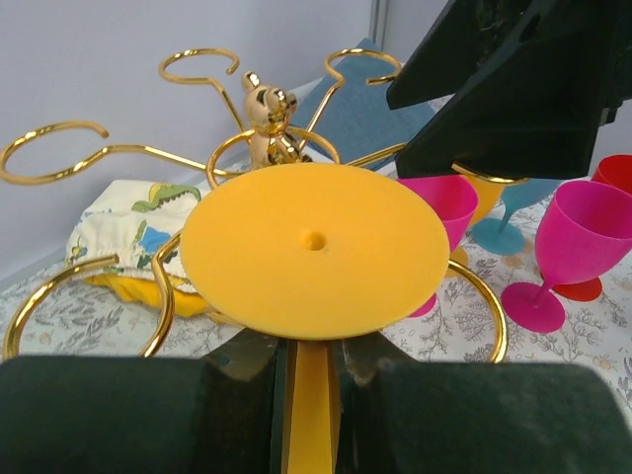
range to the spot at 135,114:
54.5 cm
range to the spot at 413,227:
11.0 cm
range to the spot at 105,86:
49.6 cm
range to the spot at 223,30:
58.1 cm
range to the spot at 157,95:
55.5 cm
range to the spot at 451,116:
16.2 cm
